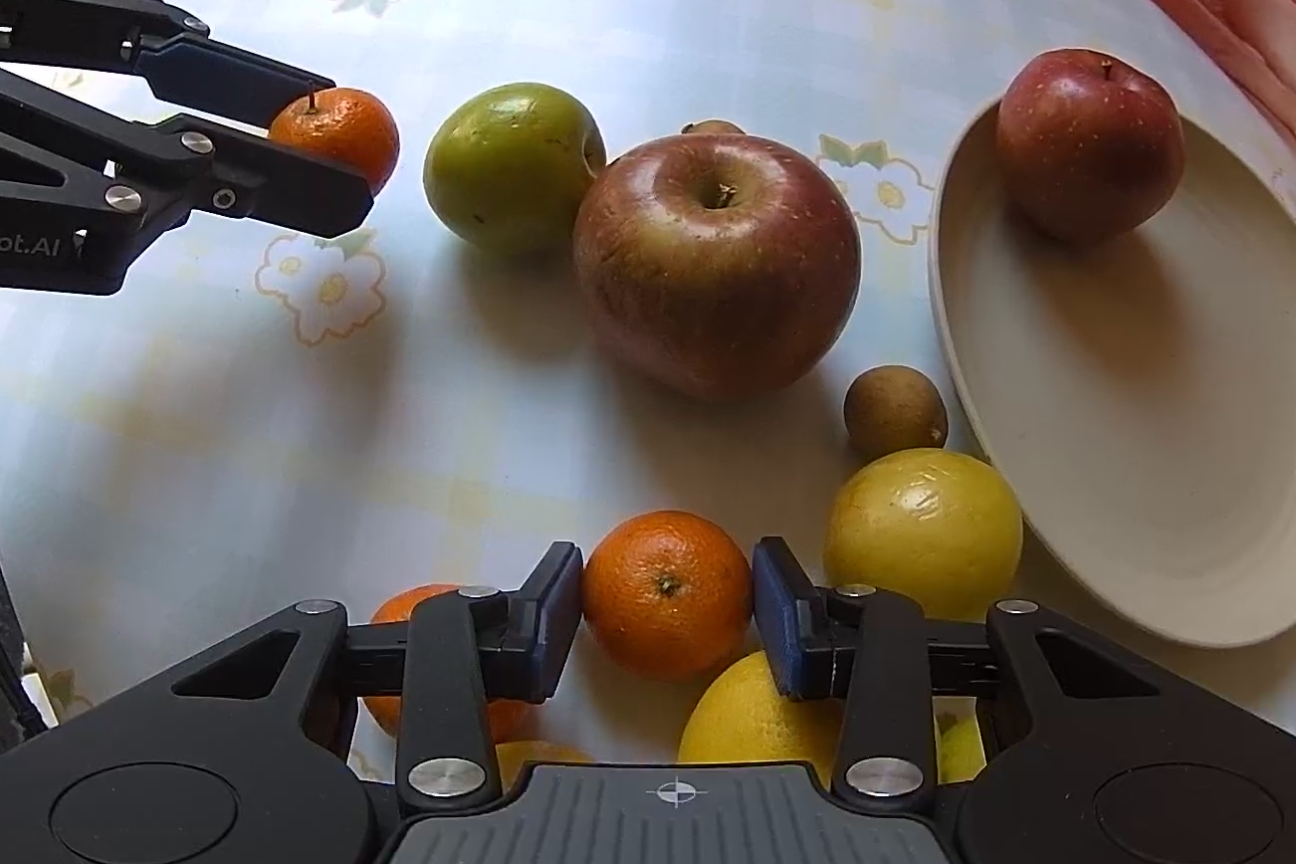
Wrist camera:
Suppose the frame were flipped horizontally; would the red apple at (x=715, y=248) then be rightward of the green fruit at (x=511, y=167)? Answer: no
If a divider were set up midway between the red apple at (x=715, y=248) and the green fruit at (x=511, y=167), which compartment would the green fruit at (x=511, y=167) end up in, from the camera's view: right or left? Answer: left
